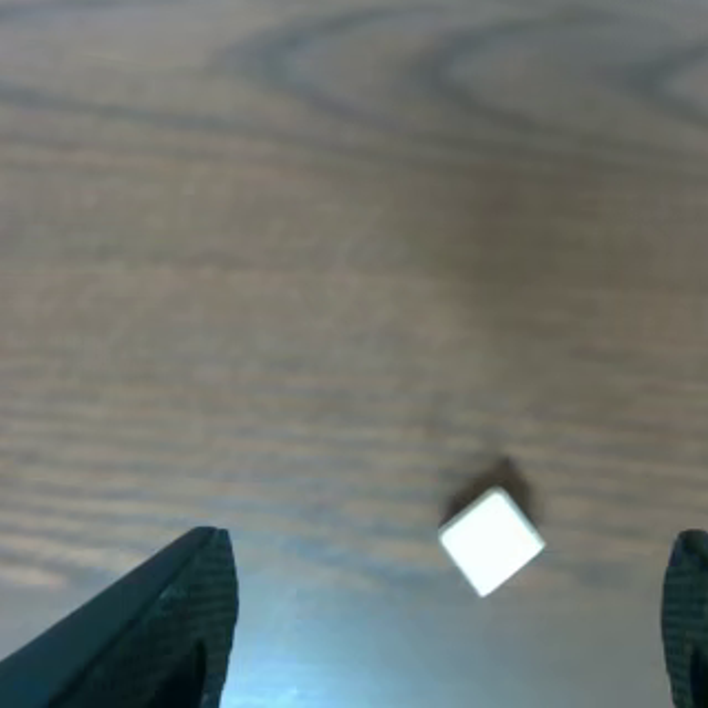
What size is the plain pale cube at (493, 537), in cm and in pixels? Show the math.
Actual size ≈ 3.3 cm
Edge pixels: (459, 565), (523, 515)
Apparent size = √((523 − 459)² + (565 − 515)²) = 81 px
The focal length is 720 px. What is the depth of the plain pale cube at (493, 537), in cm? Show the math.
Depth = focal length × actual size ÷ apparent size = 720 × 3.3 ÷ 81 = 29.3 cm
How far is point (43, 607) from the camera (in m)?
0.304
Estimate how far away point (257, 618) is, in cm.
30.7
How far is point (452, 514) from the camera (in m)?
0.321
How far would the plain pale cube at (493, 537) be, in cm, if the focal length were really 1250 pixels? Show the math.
Depth = focal length × actual size ÷ apparent size = 1250 × 3.3 ÷ 81 = 50.9 cm
